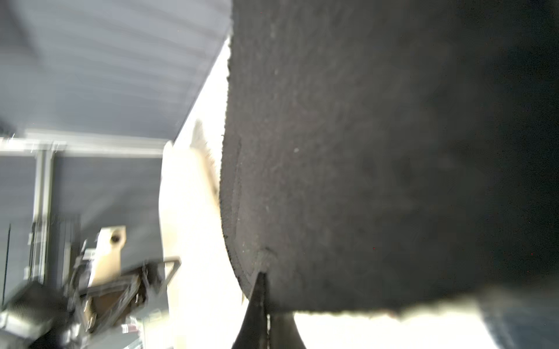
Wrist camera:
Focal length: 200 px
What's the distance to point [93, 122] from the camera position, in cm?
58.0 centimetres

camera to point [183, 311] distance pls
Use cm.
40.1 centimetres

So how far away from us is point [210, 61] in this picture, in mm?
422 millimetres

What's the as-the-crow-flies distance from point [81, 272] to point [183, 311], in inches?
7.5 inches

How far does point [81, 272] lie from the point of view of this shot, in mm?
323 millimetres

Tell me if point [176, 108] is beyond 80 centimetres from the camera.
No

